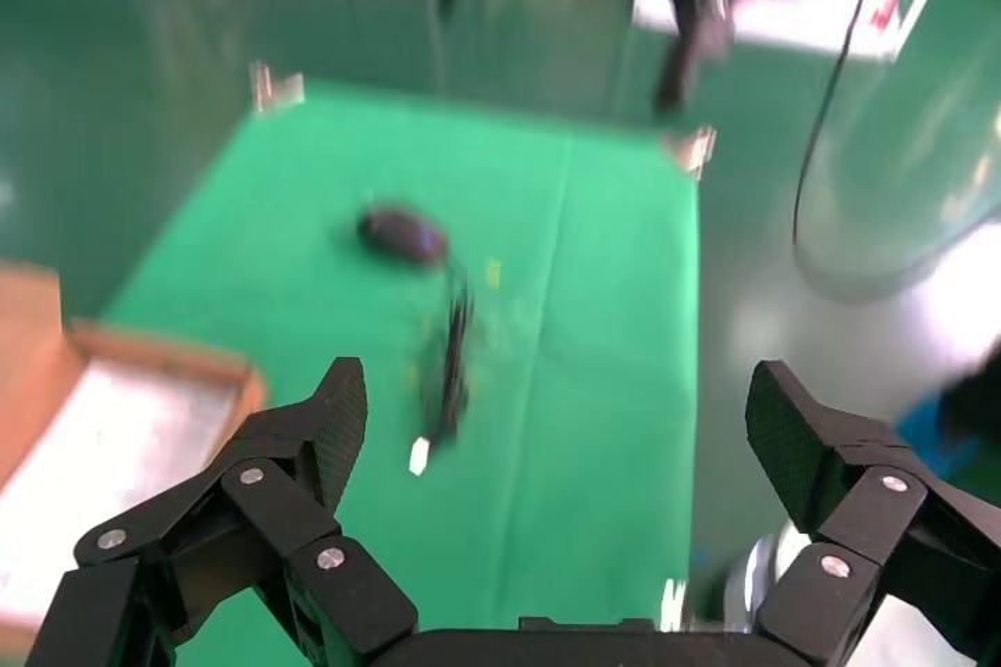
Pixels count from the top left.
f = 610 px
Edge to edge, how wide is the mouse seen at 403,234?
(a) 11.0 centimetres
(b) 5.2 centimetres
b

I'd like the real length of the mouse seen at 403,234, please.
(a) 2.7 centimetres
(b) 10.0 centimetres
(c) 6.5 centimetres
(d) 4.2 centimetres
b

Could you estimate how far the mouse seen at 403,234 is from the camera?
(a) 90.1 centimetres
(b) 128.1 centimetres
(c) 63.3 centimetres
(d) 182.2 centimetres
c

